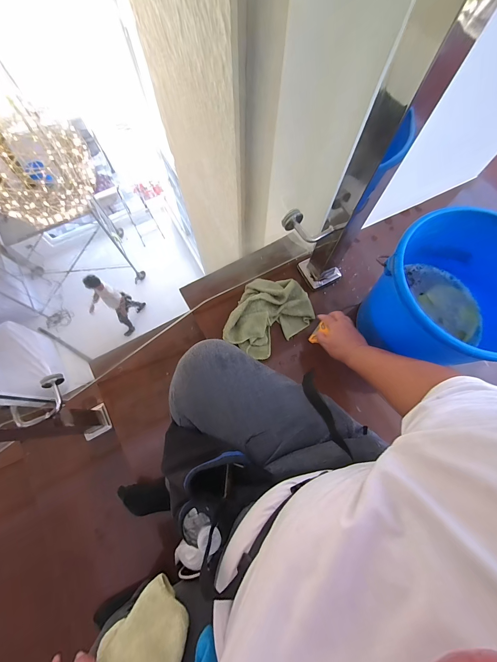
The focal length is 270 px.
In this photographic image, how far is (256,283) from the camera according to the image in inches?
25.19

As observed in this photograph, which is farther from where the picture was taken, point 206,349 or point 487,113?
point 487,113

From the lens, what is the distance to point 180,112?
1669mm

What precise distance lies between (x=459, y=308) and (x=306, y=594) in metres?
0.571

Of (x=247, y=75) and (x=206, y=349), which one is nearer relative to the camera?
(x=206, y=349)

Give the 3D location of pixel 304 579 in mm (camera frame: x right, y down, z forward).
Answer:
(40, 176, 190)

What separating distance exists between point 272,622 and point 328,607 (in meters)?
0.049

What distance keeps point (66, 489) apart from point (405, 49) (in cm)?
113.3

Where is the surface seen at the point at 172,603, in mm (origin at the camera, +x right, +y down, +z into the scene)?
(-106, 381, 374)

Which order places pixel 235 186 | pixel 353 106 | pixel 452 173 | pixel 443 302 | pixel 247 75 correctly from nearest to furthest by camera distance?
pixel 353 106 < pixel 443 302 < pixel 452 173 < pixel 247 75 < pixel 235 186

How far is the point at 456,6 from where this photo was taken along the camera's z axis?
0.222 m

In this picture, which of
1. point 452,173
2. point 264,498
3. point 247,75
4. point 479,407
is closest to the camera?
point 479,407

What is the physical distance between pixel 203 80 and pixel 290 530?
5.191 feet

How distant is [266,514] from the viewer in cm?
31.5

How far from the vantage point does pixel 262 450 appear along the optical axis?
41.5 centimetres

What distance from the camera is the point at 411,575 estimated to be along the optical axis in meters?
0.153

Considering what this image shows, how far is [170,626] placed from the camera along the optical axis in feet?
1.173

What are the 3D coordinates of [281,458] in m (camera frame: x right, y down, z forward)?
(0.051, 0.195, 0.411)

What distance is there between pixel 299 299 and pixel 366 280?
19.8 cm

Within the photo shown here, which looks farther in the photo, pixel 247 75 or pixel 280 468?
pixel 247 75

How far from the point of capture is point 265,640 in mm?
187

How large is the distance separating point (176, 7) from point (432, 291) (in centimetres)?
149.2

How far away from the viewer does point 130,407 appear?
2.332 feet
